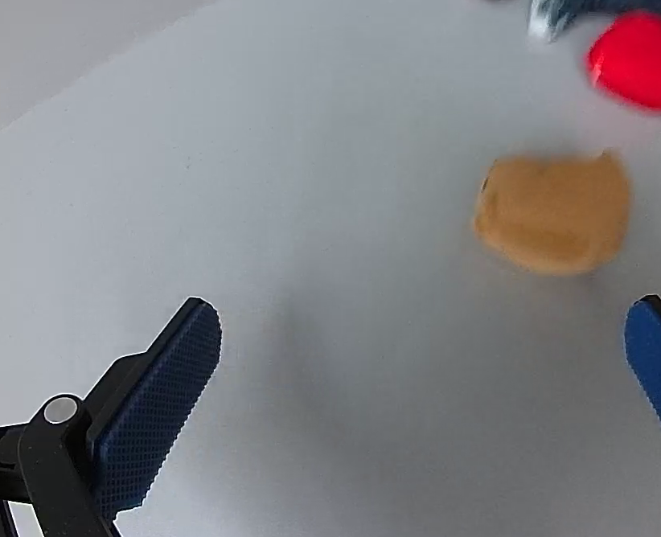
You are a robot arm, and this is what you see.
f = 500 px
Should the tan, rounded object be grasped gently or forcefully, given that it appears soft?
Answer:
Gently
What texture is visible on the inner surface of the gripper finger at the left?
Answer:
A fine grid of small bumps
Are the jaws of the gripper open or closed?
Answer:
Open, with nothing gripped
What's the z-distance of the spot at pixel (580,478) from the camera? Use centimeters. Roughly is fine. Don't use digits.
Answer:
Twelve centimetres.
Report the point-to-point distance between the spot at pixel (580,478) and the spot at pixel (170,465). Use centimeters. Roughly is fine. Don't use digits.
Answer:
Twelve centimetres.
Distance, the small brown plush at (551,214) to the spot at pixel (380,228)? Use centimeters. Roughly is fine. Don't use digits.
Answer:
Six centimetres.
